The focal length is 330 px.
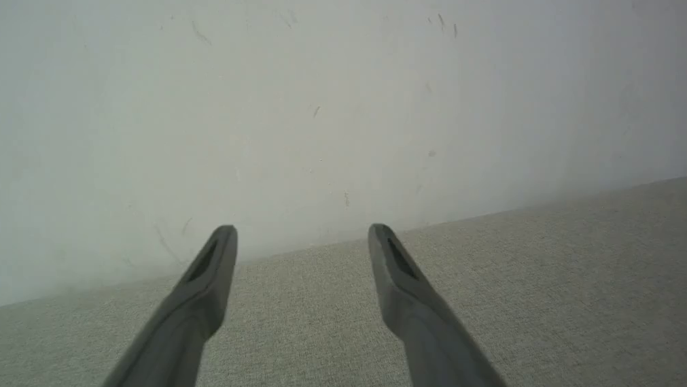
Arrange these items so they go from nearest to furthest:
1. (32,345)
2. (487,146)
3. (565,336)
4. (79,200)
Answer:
(565,336) → (32,345) → (79,200) → (487,146)

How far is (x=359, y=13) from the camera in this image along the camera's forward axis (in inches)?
14.82

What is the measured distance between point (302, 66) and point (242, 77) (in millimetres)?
72

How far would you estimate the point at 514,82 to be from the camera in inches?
17.94

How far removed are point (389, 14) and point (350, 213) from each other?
264mm

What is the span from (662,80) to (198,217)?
704mm

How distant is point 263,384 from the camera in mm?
198

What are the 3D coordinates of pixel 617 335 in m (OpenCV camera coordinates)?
(0.162, 0.084, 0.206)

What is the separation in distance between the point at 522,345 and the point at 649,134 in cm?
53.4

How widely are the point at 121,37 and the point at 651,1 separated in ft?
2.18

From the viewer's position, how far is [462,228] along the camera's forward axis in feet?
1.17

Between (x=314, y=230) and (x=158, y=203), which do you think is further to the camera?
(x=314, y=230)

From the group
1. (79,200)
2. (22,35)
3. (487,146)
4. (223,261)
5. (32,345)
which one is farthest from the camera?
(487,146)

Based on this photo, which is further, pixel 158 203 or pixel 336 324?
pixel 158 203

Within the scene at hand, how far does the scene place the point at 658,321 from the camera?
8.33 inches

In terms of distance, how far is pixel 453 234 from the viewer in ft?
1.13

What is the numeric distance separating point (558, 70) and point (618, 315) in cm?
36.1

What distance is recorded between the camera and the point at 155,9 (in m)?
0.33

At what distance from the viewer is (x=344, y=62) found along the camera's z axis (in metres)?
0.40

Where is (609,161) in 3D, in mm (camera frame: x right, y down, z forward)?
(421, -51, 549)

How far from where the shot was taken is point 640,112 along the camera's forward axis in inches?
20.47

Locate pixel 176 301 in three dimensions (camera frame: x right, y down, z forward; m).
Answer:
(-0.040, 0.026, 0.076)

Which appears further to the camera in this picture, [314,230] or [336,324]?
[314,230]
